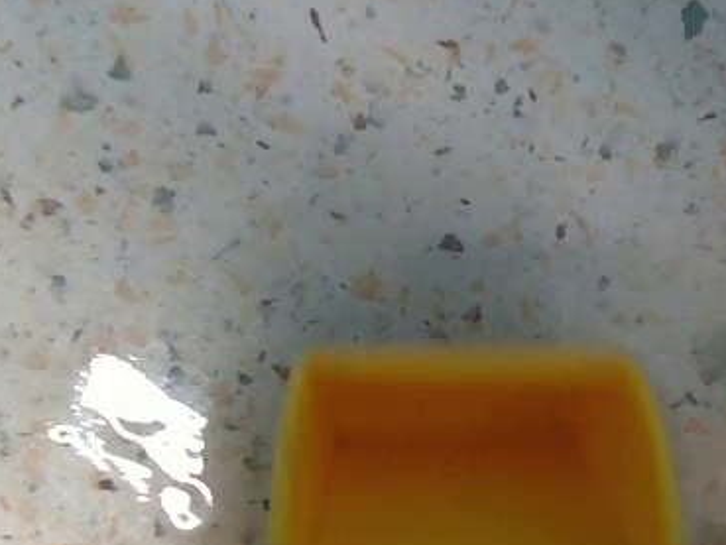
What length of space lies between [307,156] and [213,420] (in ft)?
0.116

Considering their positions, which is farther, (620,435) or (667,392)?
(667,392)

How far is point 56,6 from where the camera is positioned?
96mm

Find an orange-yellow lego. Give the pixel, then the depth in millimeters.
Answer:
[471,520], 73 millimeters

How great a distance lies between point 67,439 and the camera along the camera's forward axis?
102 millimetres

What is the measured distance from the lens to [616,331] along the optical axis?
95 millimetres

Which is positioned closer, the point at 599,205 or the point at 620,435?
the point at 620,435

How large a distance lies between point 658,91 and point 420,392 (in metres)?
0.048

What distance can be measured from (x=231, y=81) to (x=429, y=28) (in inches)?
0.96

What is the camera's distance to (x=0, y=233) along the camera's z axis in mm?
100

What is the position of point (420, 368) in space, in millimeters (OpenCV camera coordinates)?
(6, 10, 78)

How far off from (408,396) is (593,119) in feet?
0.137

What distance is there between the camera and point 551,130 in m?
0.093

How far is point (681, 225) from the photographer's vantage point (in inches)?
3.67

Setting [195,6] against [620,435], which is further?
[195,6]

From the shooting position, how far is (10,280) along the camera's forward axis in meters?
0.101

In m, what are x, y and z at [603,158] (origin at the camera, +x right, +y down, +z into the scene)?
(0.030, -0.014, 0.093)

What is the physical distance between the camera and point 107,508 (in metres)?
0.103
